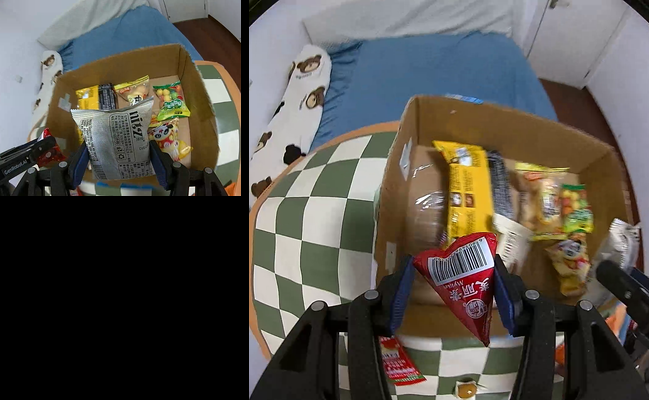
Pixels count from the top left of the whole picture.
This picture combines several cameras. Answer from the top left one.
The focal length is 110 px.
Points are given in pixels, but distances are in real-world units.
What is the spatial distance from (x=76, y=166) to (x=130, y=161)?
0.051 meters

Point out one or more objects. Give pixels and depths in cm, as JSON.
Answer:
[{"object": "green candy bag", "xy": [171, 103], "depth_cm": 22.6}, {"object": "silver snack bag", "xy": [116, 140], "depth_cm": 9.6}, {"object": "panda packet", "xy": [167, 136], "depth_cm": 19.4}]

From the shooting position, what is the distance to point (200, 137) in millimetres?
163

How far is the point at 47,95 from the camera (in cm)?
98.6

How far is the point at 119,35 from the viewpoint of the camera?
38.51 inches

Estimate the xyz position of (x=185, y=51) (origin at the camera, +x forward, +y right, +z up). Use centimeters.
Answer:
(18.9, 12.8, 9.5)

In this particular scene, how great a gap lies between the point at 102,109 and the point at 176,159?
200mm

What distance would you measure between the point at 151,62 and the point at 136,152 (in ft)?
0.703

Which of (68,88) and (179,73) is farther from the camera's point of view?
(68,88)

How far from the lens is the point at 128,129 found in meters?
0.097

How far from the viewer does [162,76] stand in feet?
0.966

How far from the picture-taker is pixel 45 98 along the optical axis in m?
0.977

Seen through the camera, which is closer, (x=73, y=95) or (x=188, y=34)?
(x=73, y=95)

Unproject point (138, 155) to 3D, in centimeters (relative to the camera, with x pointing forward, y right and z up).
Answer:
(9.5, 1.7, -5.2)

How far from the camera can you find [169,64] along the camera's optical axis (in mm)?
254

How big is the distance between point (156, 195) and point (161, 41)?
87.6 centimetres

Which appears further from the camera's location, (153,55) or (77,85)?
(77,85)

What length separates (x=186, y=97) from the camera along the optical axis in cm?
23.4
